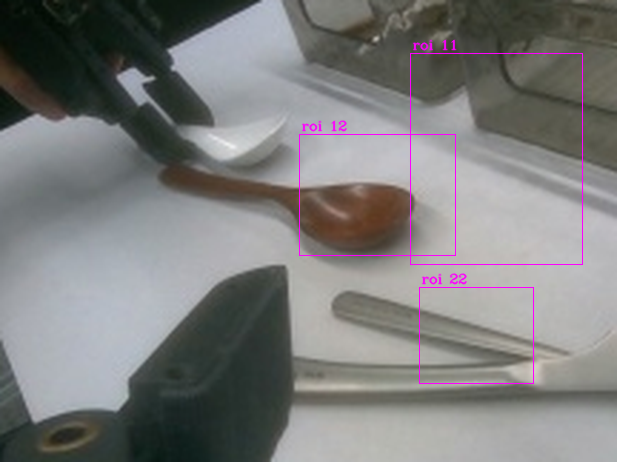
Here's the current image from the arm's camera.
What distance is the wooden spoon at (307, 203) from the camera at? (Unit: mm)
298mm

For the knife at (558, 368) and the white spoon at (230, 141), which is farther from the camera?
the white spoon

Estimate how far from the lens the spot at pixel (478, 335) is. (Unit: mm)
218mm

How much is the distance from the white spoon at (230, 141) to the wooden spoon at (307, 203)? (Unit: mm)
98mm

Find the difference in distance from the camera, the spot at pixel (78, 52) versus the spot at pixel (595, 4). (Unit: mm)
129mm

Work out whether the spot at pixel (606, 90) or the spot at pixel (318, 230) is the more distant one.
the spot at pixel (318, 230)

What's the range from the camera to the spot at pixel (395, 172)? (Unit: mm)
319mm

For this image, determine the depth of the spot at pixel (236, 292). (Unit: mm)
92mm

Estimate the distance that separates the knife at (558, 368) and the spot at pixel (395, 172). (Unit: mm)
155mm

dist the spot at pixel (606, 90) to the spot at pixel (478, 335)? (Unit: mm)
112mm

